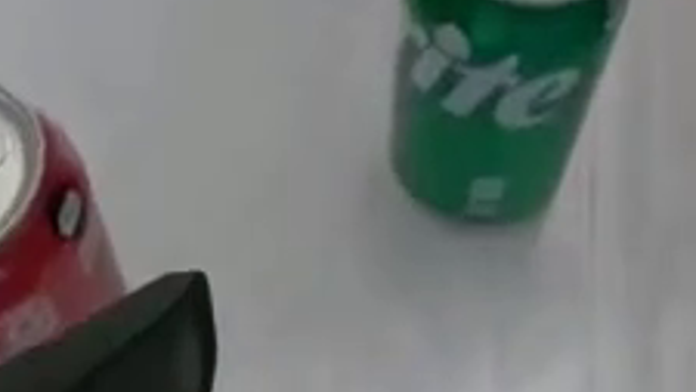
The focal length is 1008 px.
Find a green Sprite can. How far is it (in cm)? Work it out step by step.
Pixel: (509, 38)
Endpoints: (404, 32), (609, 51)
Span in pixels = √((609 - 404)² + (51 - 32)²) = 206 px
Real span ≈ 6.0 cm
Distance = focal length · real span / span in pixels = 1008 · 6.0 / 206 = 29.4 cm
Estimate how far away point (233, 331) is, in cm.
33.9
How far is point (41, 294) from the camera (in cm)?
22.5
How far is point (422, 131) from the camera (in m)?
0.328
